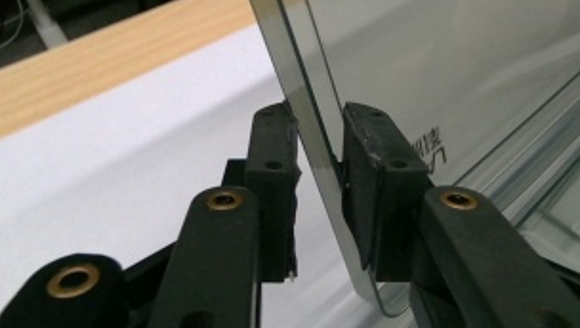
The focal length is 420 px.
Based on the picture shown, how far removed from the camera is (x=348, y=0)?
0.357 feet

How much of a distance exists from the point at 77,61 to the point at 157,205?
16.6cm

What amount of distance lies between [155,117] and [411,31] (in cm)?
15.1

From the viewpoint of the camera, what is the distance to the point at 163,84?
244mm

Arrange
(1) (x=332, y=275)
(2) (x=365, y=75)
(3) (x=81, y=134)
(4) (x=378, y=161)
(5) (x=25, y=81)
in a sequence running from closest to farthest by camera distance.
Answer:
(4) (x=378, y=161)
(2) (x=365, y=75)
(1) (x=332, y=275)
(3) (x=81, y=134)
(5) (x=25, y=81)

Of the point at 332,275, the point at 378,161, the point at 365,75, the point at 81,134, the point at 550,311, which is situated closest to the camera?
the point at 550,311

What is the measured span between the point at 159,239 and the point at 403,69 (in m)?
0.12

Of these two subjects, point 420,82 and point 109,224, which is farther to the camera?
point 109,224

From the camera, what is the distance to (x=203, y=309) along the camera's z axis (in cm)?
5.1

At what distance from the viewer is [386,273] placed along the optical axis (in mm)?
81

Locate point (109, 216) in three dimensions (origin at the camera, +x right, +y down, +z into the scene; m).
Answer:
(-0.081, 0.023, 0.187)

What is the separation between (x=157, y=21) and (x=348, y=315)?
27.0 cm

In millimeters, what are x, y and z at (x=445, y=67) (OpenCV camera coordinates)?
(54, -33, 141)

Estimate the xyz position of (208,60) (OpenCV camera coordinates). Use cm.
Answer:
(-5.1, -6.6, 25.7)

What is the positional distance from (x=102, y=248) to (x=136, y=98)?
9.5 centimetres

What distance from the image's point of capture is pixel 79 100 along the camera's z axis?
269mm

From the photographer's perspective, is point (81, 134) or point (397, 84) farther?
point (81, 134)

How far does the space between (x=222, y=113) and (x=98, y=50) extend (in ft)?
0.46

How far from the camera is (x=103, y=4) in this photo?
4.965ft

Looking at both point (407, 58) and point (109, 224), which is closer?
point (407, 58)

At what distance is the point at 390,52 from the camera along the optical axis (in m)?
0.12

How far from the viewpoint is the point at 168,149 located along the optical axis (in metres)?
0.21

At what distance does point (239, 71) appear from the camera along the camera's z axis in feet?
0.82
